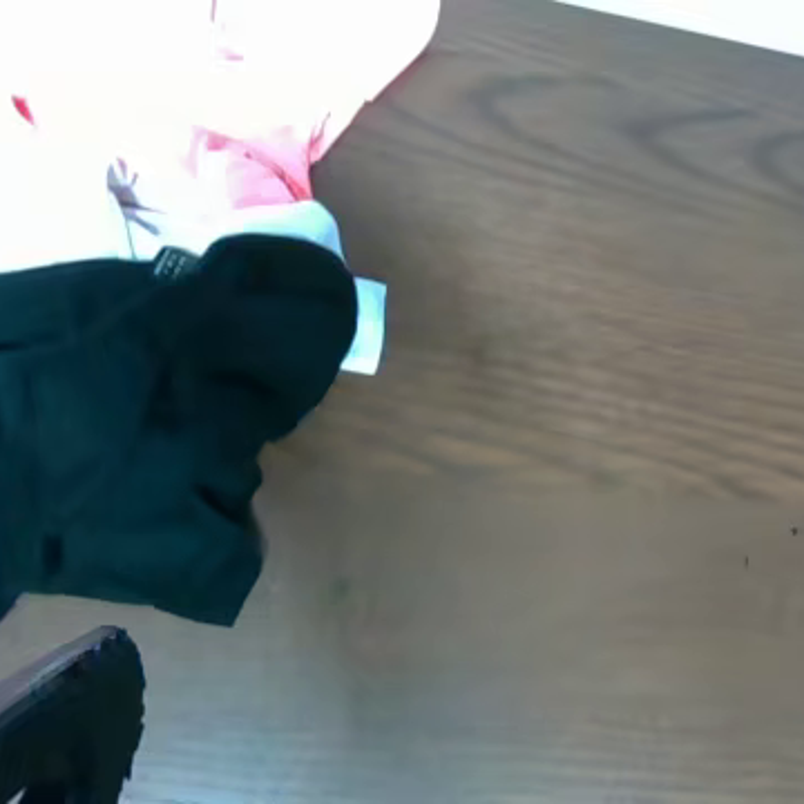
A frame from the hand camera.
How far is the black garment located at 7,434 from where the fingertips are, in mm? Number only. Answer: 278
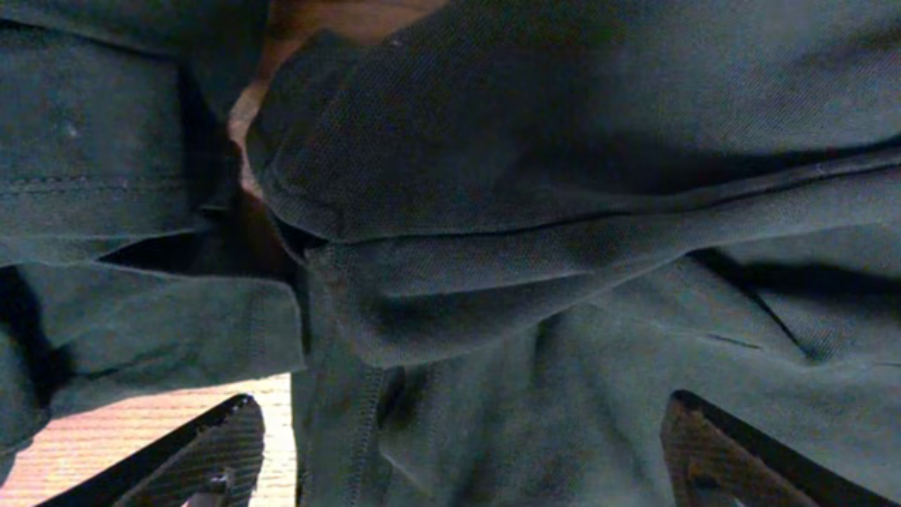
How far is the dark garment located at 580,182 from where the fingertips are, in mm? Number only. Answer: 68
